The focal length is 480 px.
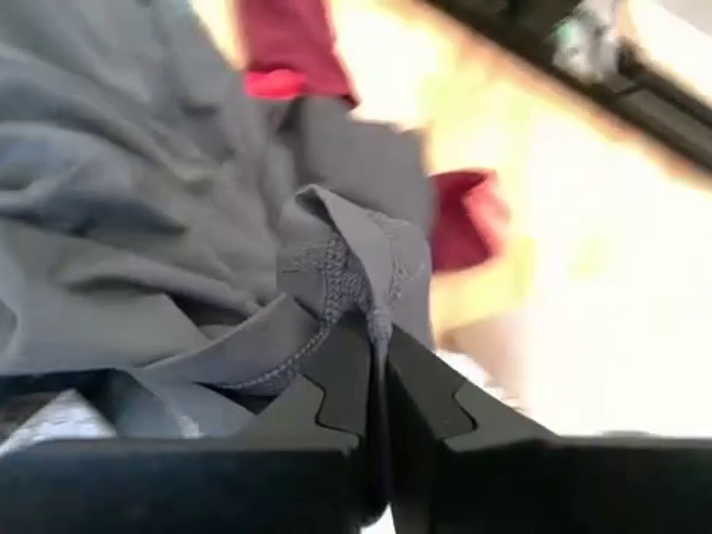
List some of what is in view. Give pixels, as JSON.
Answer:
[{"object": "grey garment", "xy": [95, 206]}]

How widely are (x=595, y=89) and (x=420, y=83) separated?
18.3 centimetres

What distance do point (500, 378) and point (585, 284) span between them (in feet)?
0.26

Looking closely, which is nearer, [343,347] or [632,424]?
[343,347]

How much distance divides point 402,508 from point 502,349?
192 millimetres

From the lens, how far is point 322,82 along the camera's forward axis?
0.32 metres

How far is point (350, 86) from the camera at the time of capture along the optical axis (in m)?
0.34

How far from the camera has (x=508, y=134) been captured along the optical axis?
1.329 ft

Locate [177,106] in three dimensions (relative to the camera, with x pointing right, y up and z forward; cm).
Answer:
(-9.4, 8.4, 24.5)

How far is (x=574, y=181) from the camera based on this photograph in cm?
41.8

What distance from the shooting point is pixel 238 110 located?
0.27 m

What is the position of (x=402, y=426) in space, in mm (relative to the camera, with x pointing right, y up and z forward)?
(7, -25, 77)

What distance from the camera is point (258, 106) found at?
289mm

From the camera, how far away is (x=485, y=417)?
2.55 inches

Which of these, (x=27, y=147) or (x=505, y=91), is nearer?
(x=27, y=147)

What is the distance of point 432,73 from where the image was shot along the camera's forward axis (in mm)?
395

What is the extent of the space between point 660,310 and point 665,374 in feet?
0.08

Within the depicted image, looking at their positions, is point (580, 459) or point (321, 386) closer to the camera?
point (580, 459)
